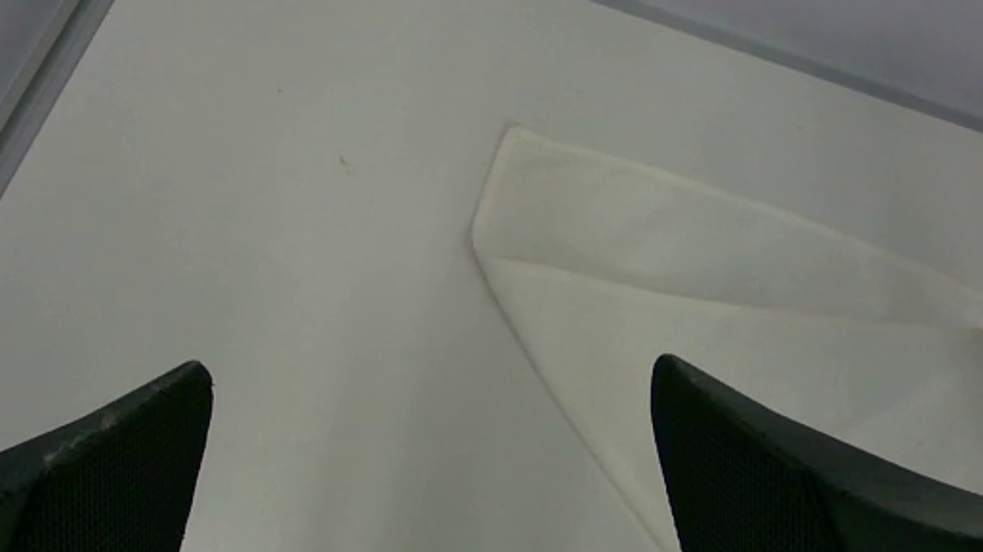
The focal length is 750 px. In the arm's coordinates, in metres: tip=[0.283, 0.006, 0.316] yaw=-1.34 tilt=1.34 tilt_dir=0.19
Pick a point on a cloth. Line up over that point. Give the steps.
Cloth: pixel (619, 262)
Spot straight below the gripper: (324, 544)
Offset right in the picture ≈ 0.197 m
Offset up in the picture ≈ 0.194 m
Picture right, in the arm's axes = (cos(yaw), sin(yaw)) = (cos(-1.34), sin(-1.34)) = (0.229, -0.973)
Picture up, in the arm's axes = (-sin(yaw), cos(yaw)) = (0.973, 0.229)
Move = offset right · picture right + offset up · picture up = 0.197 · (0.229, -0.973) + 0.194 · (0.973, 0.229) = (0.234, -0.147) m
Target = tip + move = (0.283, 0.006) + (0.234, -0.147) = (0.517, -0.141) m
Distance to move = √(0.234² + (-0.147)²) = 0.276 m
Lined up to begin with (within 0.02 m)? 0.276 ≥ 0.02, so no
